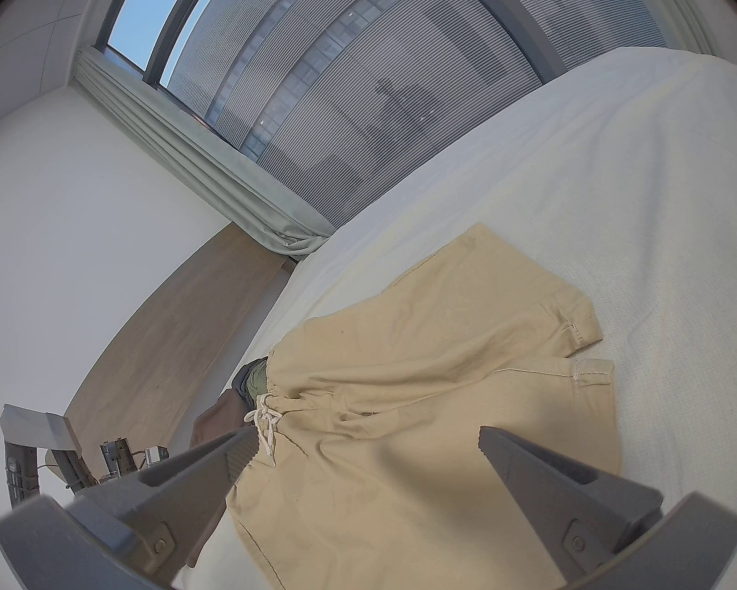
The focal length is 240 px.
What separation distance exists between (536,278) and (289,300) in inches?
32.71

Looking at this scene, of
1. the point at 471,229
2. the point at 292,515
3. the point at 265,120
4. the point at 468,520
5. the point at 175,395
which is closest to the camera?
the point at 468,520

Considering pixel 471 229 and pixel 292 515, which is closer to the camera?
pixel 292 515

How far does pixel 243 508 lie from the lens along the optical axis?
0.817ft

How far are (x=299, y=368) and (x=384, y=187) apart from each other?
1.077m

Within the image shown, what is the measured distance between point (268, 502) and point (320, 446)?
155mm

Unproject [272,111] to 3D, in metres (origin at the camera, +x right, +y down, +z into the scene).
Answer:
(-0.473, -0.923, 0.970)

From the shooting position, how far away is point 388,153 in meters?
1.048

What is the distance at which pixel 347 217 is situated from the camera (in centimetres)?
128.7

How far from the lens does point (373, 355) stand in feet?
0.816

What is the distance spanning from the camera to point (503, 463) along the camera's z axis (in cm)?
6.4

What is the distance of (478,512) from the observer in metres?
0.099

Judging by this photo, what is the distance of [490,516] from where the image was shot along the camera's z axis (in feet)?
0.302

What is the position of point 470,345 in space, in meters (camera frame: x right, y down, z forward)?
(0.077, 0.037, 0.166)

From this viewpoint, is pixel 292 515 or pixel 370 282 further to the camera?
pixel 370 282

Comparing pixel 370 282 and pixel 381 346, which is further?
pixel 370 282

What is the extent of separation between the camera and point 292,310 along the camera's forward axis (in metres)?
0.760

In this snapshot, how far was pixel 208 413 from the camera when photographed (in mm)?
453

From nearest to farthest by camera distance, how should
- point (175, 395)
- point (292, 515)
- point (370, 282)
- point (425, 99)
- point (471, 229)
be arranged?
point (292, 515) → point (471, 229) → point (370, 282) → point (175, 395) → point (425, 99)

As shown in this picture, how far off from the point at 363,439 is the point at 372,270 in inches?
13.49

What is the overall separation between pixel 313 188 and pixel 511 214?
1158 mm

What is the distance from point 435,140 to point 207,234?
1228 mm

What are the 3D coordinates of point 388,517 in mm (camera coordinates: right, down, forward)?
(16, 165, 133)
